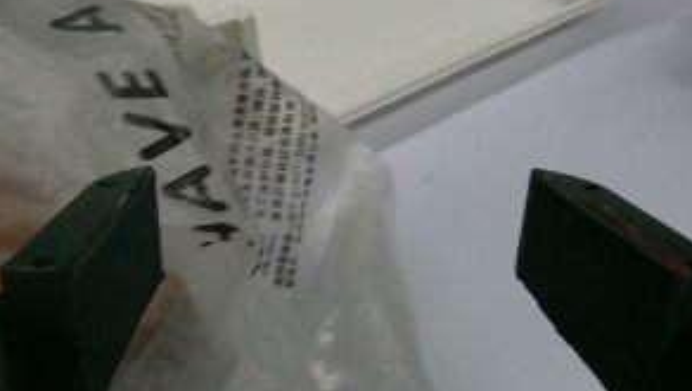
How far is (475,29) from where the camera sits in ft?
0.995

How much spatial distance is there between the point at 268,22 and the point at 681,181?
0.734 ft

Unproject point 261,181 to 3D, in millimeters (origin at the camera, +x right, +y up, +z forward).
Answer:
(-27, 5, 161)

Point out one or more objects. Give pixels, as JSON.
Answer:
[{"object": "bag", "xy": [148, 157]}]

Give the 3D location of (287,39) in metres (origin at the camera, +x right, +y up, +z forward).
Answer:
(-0.033, 0.088, 0.283)

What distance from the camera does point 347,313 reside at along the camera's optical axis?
19.3 cm

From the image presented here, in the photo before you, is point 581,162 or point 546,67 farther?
point 546,67

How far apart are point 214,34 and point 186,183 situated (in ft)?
0.177

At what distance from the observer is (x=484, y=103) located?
27.3 centimetres

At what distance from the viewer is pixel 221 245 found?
0.470 ft

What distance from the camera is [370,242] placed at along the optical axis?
0.680ft

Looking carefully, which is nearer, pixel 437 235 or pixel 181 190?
pixel 181 190

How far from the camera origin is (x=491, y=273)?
219 mm

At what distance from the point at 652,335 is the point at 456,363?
12.8 centimetres

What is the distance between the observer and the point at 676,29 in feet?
1.065

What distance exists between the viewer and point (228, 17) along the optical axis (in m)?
0.169

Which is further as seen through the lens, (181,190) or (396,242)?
(396,242)

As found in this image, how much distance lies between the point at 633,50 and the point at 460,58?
0.125 metres
